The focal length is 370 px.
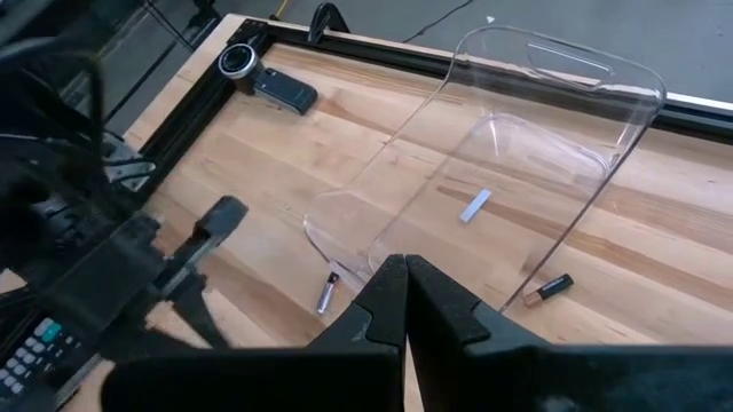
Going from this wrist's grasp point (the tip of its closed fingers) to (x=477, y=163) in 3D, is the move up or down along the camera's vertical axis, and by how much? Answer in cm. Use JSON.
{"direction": "up", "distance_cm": 6.6}

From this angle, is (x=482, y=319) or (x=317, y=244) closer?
(x=482, y=319)

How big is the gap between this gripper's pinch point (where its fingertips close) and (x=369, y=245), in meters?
0.29

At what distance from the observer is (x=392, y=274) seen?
89mm

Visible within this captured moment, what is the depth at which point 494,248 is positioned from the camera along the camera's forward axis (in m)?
0.35

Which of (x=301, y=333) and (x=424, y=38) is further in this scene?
(x=424, y=38)

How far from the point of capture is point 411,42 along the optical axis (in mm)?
1878

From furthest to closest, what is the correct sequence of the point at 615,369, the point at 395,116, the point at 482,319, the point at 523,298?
the point at 395,116, the point at 523,298, the point at 482,319, the point at 615,369

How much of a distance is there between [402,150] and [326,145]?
0.11 m

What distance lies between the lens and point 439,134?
1.425 ft

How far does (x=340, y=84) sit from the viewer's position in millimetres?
532

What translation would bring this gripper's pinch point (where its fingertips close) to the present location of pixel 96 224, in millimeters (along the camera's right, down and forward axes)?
(-183, -7, 119)

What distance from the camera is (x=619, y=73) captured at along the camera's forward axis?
37.2 centimetres

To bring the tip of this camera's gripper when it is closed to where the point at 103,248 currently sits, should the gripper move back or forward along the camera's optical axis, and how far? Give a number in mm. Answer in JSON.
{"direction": "forward", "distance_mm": 88}

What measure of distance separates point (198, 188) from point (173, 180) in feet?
0.20

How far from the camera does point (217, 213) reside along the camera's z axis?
264 mm

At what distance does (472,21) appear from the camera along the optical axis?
1.81 metres

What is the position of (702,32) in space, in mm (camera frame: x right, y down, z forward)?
(1211, -644, 1364)

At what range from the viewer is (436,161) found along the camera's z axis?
0.42 metres

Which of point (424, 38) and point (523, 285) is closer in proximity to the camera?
point (523, 285)

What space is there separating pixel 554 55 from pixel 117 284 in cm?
45.9

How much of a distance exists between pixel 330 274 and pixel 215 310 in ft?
0.49

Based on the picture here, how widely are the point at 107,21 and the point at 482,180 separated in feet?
12.18

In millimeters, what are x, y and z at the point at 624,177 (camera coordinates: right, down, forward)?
(231, -27, 341)

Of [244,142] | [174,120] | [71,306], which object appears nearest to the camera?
[71,306]

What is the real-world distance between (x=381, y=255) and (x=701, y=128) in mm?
316

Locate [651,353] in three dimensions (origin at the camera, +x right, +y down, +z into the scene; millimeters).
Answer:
(26, 14, 35)
